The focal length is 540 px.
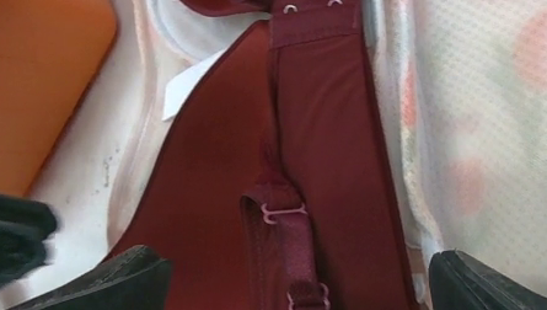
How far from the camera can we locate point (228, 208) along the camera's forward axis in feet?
0.750

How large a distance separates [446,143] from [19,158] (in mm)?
347

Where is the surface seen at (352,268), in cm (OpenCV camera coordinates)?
(2.7, 3.9, 18.0)

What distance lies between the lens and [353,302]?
17.9cm

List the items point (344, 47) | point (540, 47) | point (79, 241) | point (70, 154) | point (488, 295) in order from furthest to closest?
1. point (70, 154)
2. point (79, 241)
3. point (344, 47)
4. point (540, 47)
5. point (488, 295)

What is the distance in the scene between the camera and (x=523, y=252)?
16.7 centimetres

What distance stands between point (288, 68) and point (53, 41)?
22.3 cm

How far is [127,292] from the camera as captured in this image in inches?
4.72

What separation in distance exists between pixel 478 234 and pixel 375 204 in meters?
0.038

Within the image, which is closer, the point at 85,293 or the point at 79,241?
the point at 85,293

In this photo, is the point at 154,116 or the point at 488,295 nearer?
the point at 488,295

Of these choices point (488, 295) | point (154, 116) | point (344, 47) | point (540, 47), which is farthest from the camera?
point (154, 116)

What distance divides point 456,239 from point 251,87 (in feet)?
0.338

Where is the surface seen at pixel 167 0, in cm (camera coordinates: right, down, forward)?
(-6.0, -8.9, 31.9)

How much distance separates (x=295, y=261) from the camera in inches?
7.30

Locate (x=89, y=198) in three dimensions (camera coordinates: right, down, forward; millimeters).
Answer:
(-134, 32, 397)

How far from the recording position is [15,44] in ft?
1.148

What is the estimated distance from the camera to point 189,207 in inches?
9.50

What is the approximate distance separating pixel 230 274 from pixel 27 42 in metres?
0.228

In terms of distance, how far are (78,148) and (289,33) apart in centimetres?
26.8

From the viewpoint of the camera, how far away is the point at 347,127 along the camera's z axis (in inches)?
7.56

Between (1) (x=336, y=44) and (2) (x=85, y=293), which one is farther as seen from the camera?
(1) (x=336, y=44)

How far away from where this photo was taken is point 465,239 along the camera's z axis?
0.600 ft
